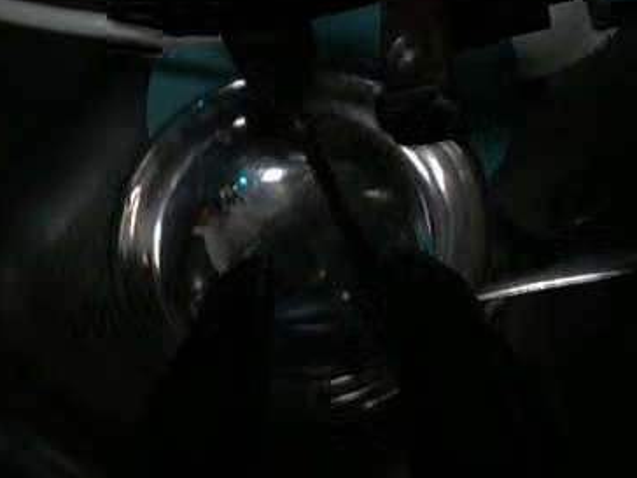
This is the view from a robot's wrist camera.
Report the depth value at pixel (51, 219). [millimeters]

Roughly 357 millimeters.

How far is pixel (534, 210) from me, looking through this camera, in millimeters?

Roughly 360 millimeters.

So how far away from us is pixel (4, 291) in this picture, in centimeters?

Roughly 32.9 centimeters.

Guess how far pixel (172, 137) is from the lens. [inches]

Roughly 12.4 inches.

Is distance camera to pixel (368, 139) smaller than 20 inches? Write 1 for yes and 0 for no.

1

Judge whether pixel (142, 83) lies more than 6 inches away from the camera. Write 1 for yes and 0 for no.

1

